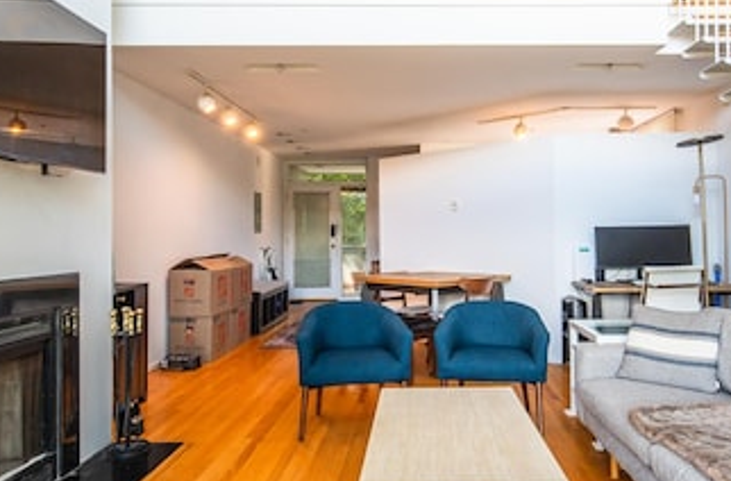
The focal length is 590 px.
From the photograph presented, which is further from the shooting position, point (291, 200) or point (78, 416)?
point (291, 200)

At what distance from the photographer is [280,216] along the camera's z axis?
33.7 feet

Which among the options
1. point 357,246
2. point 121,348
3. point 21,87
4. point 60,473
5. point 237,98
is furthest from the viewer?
point 357,246

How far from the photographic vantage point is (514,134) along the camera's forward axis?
6.79 m

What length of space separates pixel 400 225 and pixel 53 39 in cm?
484

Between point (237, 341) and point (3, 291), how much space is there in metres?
4.04

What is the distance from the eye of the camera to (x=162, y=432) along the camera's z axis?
3.94 meters

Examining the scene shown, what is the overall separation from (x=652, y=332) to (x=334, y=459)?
6.16 ft

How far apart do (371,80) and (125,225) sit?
234cm

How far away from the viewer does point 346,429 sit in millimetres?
3831

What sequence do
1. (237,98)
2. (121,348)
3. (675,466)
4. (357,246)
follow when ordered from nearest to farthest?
(675,466)
(121,348)
(237,98)
(357,246)

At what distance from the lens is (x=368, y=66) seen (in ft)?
14.9

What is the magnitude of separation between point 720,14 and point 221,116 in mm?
4458

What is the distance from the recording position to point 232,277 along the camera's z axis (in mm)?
6403

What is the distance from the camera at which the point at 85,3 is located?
330cm

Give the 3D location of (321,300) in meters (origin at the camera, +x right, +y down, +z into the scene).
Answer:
(-0.67, 1.01, 10.31)

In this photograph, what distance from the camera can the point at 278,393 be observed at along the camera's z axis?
186 inches

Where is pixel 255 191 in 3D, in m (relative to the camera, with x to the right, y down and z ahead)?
(-1.51, -0.72, 8.80)

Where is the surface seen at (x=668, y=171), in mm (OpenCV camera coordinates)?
(3055, -697, 5556)

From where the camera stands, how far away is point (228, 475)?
10.6 ft

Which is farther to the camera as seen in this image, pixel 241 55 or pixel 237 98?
pixel 237 98

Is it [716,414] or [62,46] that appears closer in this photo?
[716,414]

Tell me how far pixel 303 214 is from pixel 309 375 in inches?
280
